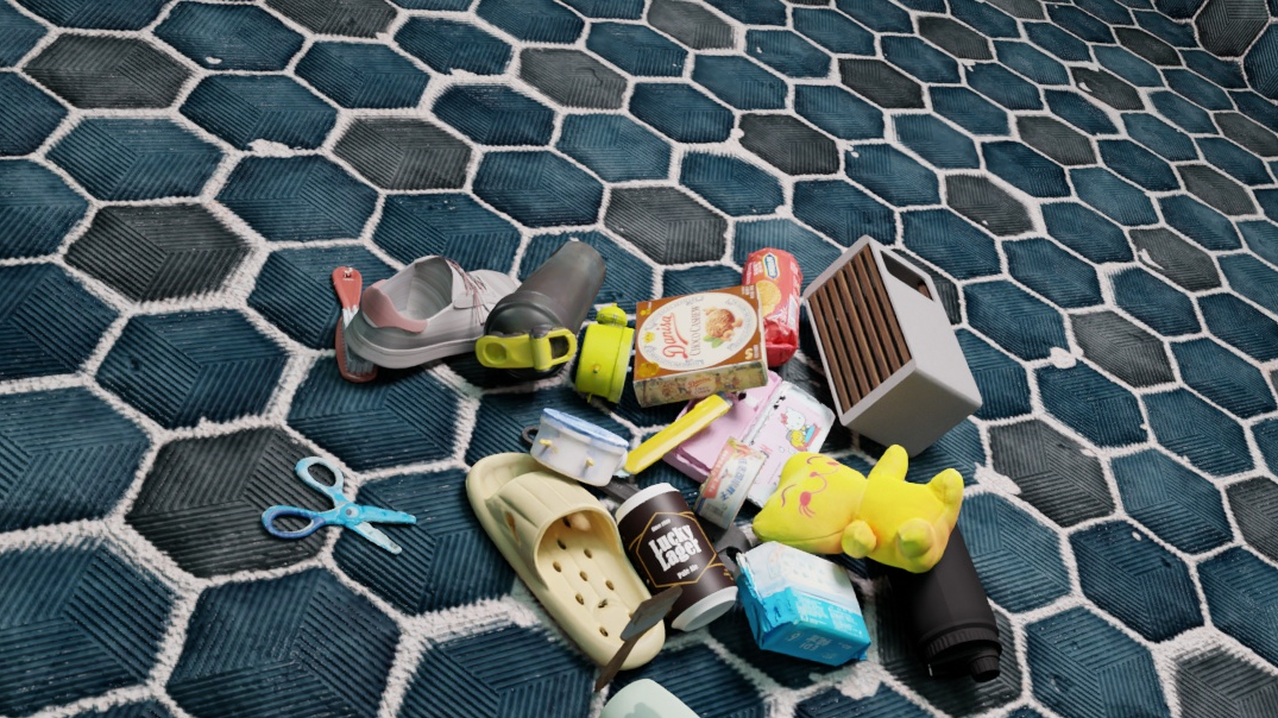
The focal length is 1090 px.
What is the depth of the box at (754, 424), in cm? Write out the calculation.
Opposite edges: (701, 482), (799, 388)
Physical span across the view ≈ 15.2 cm
Span in the image = √((799 − 701)² + (482 − 388)²) = 136 px
Depth = focal length × physical span / span in the image = 1090 × 15.2 / 136 = 121.8 cm
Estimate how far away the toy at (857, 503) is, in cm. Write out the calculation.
Opposite edges: (778, 483), (958, 517)
Physical span across the view ≈ 18.3 cm
Span in the image = √((958 − 778)² + (517 − 483)²) = 183 px
Depth = focal length × physical span / span in the image = 1090 × 18.3 / 183 = 109.0 cm
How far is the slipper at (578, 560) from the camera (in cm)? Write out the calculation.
Opposite edges: (496, 454), (650, 660)
Physical span across the view ≈ 23.9 cm
Span in the image = √((650 − 496)² + (660 − 454)²) = 257 px
Depth = focal length × physical span / span in the image = 1090 × 23.9 / 257 = 101.4 cm
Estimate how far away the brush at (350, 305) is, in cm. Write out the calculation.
Opposite edges: (341, 266), (360, 382)
Physical span across the view ≈ 12.5 cm
Span in the image = √((360 − 341)² + (382 − 266)²) = 118 px
Depth = focal length × physical span / span in the image = 1090 × 12.5 / 118 = 115.5 cm
